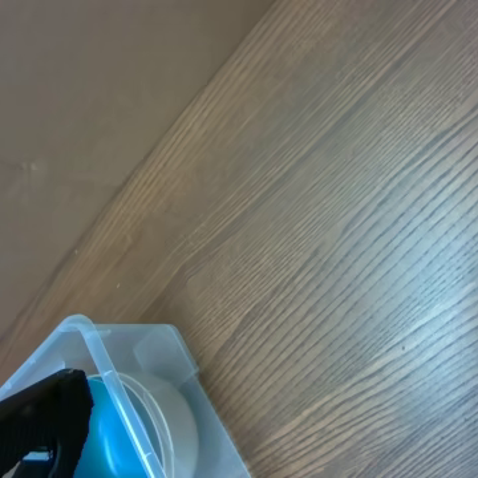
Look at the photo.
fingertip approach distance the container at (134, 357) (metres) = 0.306
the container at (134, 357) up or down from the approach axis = down
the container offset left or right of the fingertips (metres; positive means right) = -0.173
